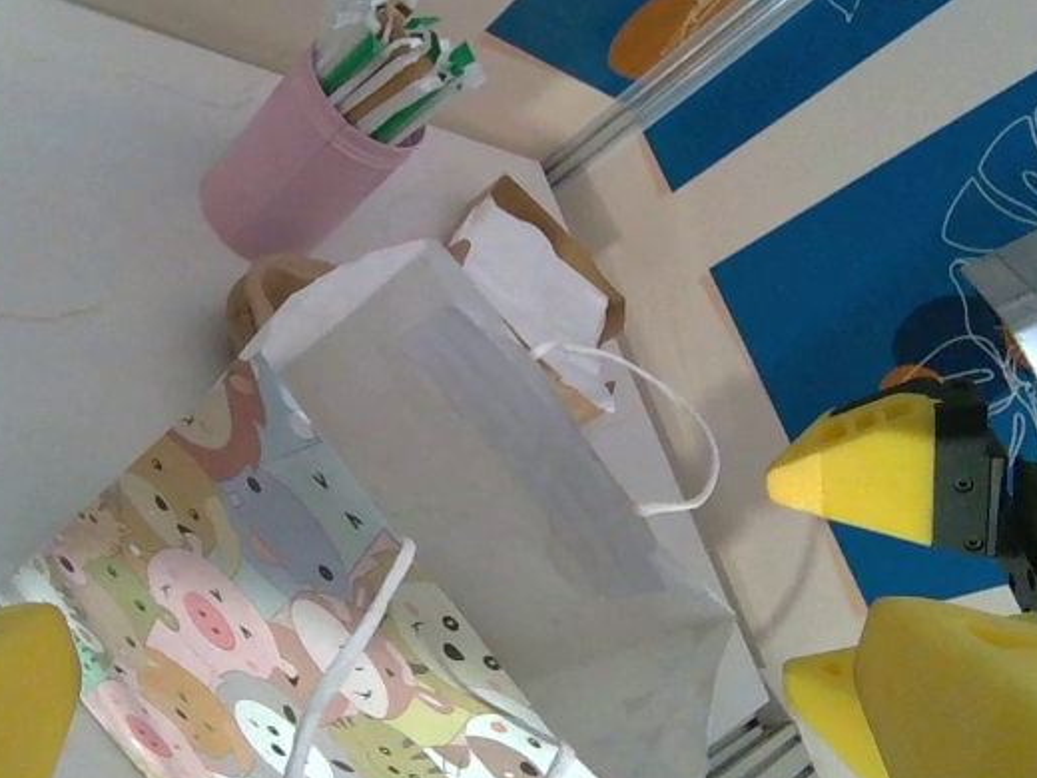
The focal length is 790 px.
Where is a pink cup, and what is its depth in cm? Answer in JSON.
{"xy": [298, 170], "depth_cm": 54.7}
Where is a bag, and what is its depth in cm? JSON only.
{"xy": [403, 370], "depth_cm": 35.0}
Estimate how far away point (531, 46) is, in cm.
86.0
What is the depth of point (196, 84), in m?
0.67
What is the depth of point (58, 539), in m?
0.33
